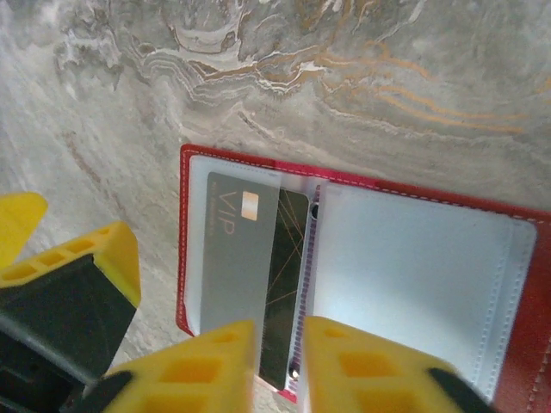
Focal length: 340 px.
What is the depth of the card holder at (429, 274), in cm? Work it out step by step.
Actual size ≈ 6.6 cm
Edges: (315, 257), (515, 312)
Apparent size = √((515 − 315)² + (312 − 257)²) = 207 px
Distance from the camera = focal length × actual size / apparent size = 340 × 6.6 / 207 = 10.8 cm
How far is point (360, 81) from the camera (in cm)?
11.3
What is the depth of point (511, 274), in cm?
9.3
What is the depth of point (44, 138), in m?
0.30
